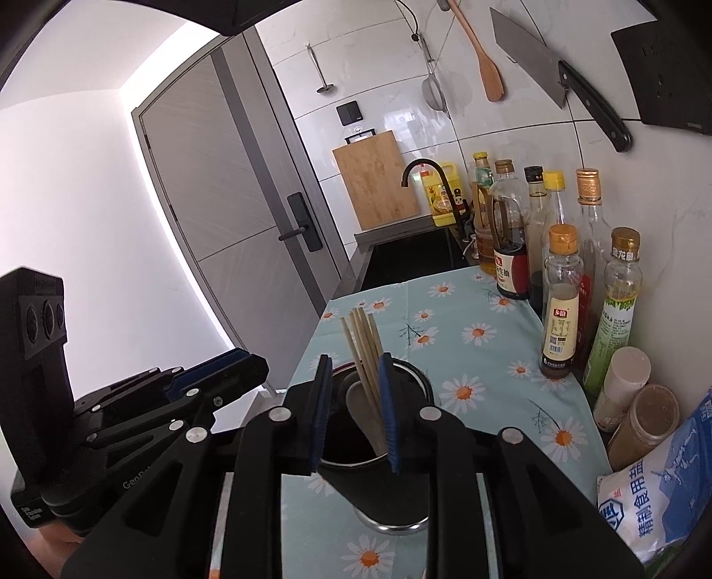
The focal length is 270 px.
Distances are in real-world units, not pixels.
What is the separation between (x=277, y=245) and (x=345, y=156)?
54.7 centimetres

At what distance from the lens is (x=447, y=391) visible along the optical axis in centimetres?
35.3

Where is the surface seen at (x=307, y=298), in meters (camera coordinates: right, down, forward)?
(-0.236, 0.013, 1.399)

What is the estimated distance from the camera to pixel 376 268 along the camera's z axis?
944mm

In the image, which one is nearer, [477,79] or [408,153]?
[477,79]

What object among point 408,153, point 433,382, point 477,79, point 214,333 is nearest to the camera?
point 433,382

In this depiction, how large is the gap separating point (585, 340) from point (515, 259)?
0.213 meters

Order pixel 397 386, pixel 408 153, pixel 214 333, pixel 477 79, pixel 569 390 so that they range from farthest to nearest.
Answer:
pixel 214 333
pixel 408 153
pixel 477 79
pixel 569 390
pixel 397 386

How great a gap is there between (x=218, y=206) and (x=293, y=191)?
0.434 meters

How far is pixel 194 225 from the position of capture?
1289 mm

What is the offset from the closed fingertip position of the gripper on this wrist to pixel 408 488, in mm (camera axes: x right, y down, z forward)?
(39, 102, 29)

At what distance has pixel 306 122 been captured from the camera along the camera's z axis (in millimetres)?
955

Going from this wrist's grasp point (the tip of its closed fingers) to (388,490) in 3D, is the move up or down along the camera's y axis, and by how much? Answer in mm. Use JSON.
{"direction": "down", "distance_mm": 97}

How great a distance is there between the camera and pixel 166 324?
1246mm

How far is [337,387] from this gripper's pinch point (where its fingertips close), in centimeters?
10.7

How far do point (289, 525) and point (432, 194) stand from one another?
1062mm

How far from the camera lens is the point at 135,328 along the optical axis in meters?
1.061

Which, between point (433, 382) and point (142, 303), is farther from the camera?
point (142, 303)

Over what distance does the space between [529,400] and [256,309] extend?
4.737 ft

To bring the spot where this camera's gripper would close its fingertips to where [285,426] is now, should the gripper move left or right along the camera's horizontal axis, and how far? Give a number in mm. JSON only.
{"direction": "left", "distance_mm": 21}

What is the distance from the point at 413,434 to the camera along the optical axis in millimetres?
74

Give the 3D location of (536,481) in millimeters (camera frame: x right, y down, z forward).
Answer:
(50, 51, 49)

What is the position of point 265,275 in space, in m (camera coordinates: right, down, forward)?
(-0.457, -0.106, 1.376)

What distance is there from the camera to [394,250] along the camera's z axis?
106.6 cm

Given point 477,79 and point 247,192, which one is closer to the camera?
point 477,79

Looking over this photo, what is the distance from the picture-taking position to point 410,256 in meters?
1.067

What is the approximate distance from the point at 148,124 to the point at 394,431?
1823 millimetres
